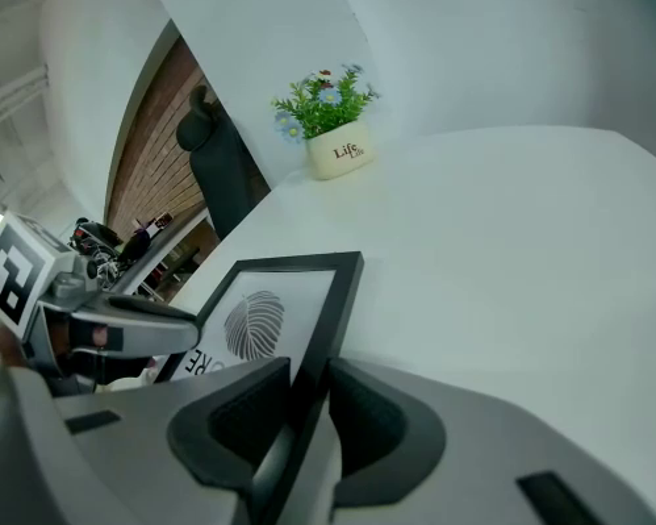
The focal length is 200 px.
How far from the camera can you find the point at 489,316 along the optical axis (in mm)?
97

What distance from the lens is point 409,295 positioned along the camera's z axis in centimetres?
12.9

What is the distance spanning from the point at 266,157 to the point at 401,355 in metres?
0.593

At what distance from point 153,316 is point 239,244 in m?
0.182

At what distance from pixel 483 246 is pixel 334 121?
0.285 metres

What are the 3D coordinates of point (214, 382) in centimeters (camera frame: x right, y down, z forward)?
(-4.6, 4.9, 6.7)

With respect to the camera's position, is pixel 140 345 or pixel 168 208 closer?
pixel 140 345

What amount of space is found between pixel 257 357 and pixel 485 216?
0.220 metres

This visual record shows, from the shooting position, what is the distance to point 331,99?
240 millimetres

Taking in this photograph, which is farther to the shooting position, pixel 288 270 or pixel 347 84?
pixel 347 84

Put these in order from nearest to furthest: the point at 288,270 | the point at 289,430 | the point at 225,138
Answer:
1. the point at 289,430
2. the point at 288,270
3. the point at 225,138

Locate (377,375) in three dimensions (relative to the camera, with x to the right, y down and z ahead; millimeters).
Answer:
(24, 52, 84)

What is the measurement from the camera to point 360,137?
0.306 m

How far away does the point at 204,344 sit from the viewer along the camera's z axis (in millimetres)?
151

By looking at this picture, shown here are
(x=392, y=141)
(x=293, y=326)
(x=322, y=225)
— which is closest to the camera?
(x=293, y=326)

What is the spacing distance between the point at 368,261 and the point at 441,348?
0.088 m

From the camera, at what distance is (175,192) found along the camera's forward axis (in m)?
1.127

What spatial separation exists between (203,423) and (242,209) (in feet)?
2.290

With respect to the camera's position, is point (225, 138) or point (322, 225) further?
point (225, 138)

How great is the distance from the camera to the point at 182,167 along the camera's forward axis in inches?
36.96

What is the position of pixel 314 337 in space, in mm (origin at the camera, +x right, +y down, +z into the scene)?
(-8, 49, 125)

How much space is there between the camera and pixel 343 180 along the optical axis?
31.7cm

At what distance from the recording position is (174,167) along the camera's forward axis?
0.956 meters
